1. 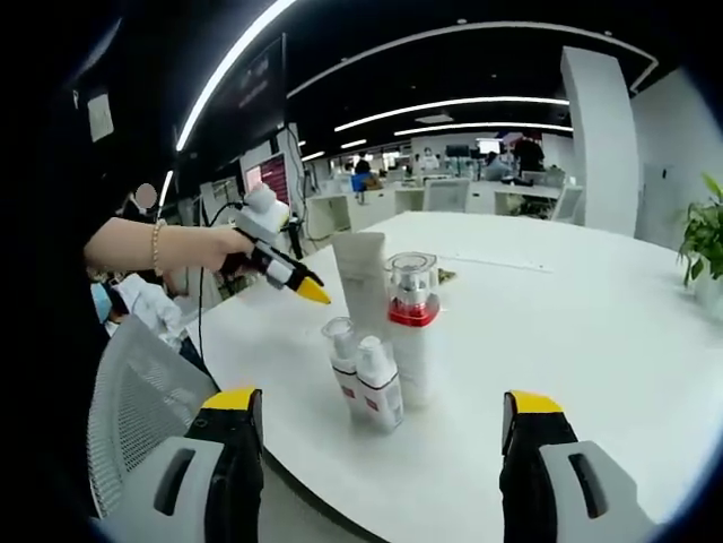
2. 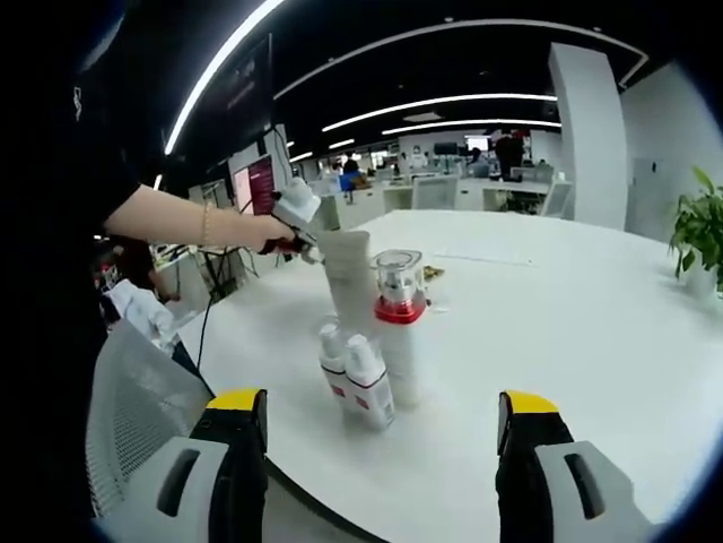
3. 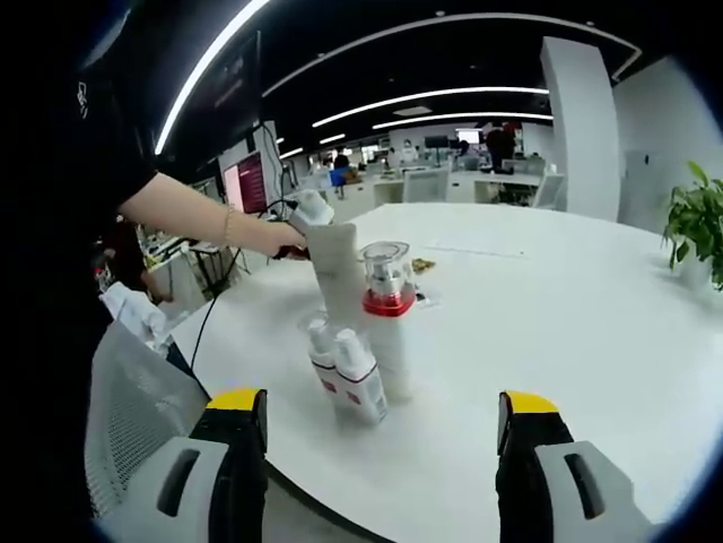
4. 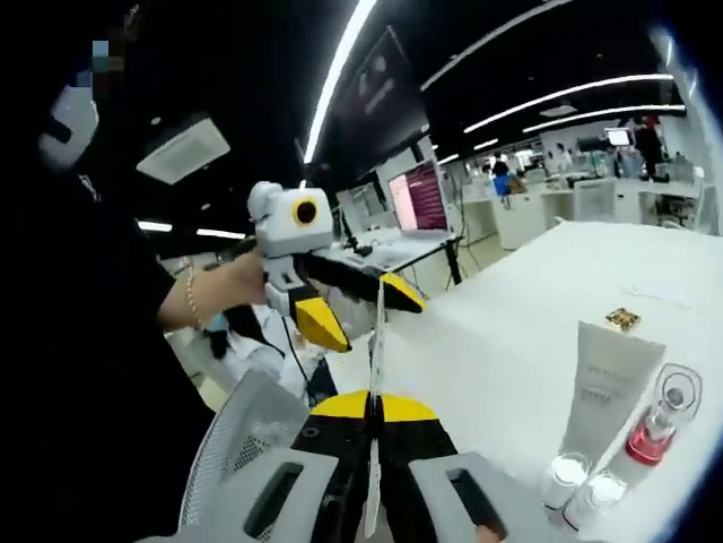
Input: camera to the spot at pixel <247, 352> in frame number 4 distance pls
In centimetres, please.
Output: 72.9 centimetres
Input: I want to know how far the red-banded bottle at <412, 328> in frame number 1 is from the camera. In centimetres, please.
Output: 18.7 centimetres
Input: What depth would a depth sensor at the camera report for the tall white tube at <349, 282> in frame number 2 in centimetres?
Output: 21.5 centimetres
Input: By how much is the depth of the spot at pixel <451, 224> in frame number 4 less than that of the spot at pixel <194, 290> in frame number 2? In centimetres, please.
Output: 81.6 centimetres
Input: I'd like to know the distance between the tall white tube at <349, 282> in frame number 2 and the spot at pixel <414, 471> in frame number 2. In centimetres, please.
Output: 19.0 centimetres
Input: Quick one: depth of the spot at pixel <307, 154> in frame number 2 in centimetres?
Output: 485.7 centimetres
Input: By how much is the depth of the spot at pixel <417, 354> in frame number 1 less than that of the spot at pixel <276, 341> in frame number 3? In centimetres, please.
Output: 17.1 centimetres
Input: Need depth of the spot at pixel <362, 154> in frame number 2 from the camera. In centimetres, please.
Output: 507.9 centimetres
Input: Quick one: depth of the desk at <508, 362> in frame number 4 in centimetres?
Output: 32.5 centimetres
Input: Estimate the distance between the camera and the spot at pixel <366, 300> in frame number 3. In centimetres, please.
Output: 19.4 centimetres
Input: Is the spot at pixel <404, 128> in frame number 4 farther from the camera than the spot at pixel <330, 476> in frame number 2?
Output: yes
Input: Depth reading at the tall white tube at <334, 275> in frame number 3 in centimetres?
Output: 21.3 centimetres
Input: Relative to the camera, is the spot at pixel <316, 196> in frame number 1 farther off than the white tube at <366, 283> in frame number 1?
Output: yes
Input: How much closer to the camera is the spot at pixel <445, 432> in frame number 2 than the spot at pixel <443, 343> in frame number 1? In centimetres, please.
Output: 13.0 centimetres
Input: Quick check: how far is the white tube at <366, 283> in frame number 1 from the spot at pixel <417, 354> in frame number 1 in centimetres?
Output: 7.7 centimetres
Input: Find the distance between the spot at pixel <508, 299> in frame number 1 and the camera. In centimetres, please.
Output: 39.9 centimetres
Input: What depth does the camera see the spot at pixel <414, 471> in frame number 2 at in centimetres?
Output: 16.8 centimetres
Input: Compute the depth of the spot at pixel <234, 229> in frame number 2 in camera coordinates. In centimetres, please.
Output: 32.5 centimetres
